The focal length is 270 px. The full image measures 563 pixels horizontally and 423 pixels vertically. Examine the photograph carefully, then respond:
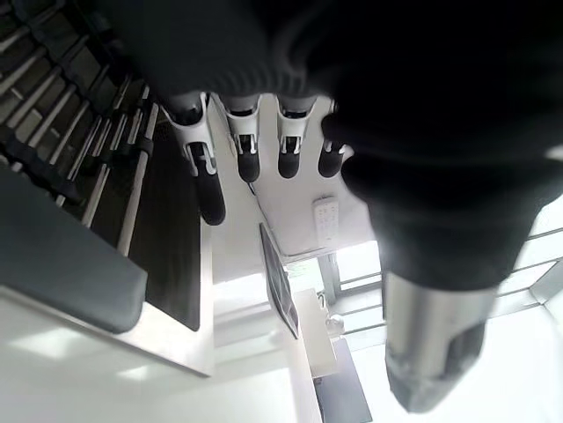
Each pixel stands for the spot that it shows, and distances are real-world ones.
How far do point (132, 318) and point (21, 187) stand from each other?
6.1 centimetres

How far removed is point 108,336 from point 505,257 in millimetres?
128

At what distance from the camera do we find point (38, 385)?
0.074 meters

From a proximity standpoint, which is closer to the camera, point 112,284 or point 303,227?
point 112,284

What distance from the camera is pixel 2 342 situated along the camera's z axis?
68mm

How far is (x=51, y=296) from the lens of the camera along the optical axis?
0.085 meters

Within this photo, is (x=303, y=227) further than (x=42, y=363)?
Yes

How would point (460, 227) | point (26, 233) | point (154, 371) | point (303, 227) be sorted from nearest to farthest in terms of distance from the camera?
point (460, 227) < point (26, 233) < point (154, 371) < point (303, 227)

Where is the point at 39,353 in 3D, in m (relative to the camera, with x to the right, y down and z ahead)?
(-0.069, 0.035, 0.077)

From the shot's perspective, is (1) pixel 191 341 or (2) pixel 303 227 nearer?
(1) pixel 191 341

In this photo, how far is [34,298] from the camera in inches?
3.14

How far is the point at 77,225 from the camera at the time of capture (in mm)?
105

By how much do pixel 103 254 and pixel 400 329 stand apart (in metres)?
0.112

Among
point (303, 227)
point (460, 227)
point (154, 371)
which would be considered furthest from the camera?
point (303, 227)

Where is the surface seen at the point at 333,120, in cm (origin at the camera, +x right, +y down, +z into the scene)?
(1.1, -2.4, 6.3)

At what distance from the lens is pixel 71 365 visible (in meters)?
0.085

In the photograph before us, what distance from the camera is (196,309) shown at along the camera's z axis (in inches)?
7.25

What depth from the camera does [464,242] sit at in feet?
0.199

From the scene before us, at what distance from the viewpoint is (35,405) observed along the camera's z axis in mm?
71

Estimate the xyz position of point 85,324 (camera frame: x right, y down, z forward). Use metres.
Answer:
(-0.069, 0.033, 0.094)

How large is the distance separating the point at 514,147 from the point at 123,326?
0.133m
